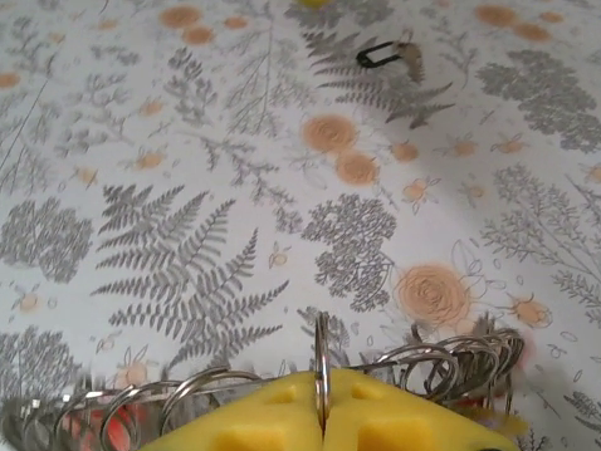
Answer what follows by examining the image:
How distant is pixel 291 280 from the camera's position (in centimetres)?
28.8

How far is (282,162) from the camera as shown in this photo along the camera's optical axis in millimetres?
346

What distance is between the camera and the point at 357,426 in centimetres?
7.0

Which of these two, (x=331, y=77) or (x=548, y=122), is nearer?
(x=548, y=122)

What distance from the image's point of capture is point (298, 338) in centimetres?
26.6

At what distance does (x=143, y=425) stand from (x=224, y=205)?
14.2 cm

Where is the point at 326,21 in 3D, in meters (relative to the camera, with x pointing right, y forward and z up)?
(0.025, 0.460, 0.194)

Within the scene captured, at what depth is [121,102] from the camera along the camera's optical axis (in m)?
0.389

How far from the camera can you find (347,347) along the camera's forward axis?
0.263 meters

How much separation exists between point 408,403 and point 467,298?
0.219 metres

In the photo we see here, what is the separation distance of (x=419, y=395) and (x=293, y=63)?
0.291 m

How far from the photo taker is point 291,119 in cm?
37.5

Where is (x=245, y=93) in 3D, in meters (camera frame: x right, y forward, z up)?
(-0.044, 0.395, 0.107)

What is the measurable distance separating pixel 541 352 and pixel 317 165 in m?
0.182

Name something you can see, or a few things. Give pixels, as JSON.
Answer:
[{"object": "keyring", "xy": [321, 346]}]

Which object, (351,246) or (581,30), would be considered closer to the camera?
(351,246)

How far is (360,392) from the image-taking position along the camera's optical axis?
81mm

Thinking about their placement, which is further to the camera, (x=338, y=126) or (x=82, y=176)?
(x=338, y=126)
